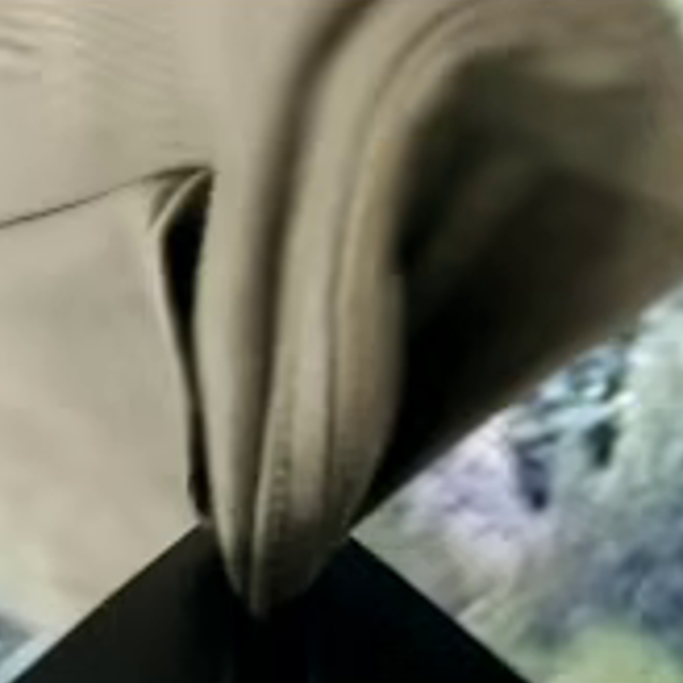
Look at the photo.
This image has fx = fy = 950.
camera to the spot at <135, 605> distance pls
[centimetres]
Close to 11.6 cm.
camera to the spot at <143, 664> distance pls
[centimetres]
Close to 10.0 cm.
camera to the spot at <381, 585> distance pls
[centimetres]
Close to 12.8 cm.
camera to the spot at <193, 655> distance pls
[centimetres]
Close to 10.4 cm.
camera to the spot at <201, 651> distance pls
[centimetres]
Close to 10.6 cm.
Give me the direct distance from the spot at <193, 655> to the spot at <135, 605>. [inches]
Approximately 0.6 in.
